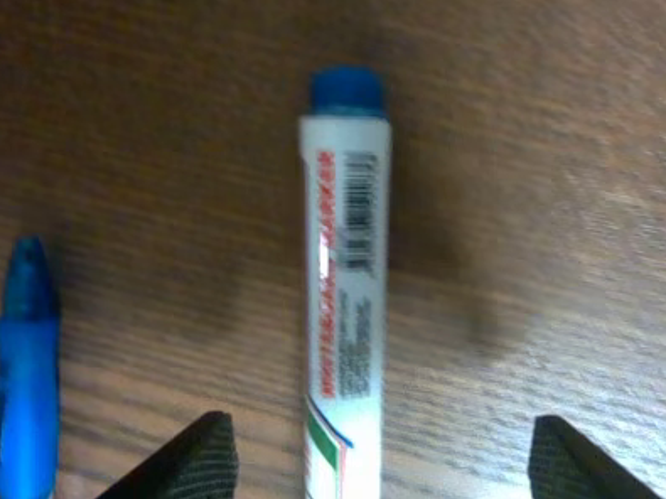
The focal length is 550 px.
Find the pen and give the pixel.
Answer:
(24, 378)

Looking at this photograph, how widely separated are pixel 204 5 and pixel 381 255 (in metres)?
0.060

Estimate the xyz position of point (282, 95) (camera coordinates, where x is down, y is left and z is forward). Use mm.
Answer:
(-30, 10, 109)

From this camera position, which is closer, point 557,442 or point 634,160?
point 557,442

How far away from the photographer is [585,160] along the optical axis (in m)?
0.102

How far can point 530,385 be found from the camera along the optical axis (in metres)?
0.112

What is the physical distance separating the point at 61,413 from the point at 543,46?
12.9 cm

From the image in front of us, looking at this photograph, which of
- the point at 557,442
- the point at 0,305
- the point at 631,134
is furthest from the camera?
the point at 0,305

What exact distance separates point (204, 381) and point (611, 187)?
0.307 ft

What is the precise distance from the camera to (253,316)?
0.386 feet

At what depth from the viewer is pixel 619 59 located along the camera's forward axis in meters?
0.098

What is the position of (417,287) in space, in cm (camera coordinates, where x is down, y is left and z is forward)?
(0.8, -1.7, 11.1)

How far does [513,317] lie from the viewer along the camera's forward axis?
110 mm

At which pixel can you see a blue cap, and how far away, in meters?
(348, 93), 0.093 meters

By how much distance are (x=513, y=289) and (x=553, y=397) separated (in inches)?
0.98

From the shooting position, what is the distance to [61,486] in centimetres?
13.2

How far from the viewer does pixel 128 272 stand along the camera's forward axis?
0.393 ft

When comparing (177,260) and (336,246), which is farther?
(177,260)

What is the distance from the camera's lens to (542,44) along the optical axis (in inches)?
3.92
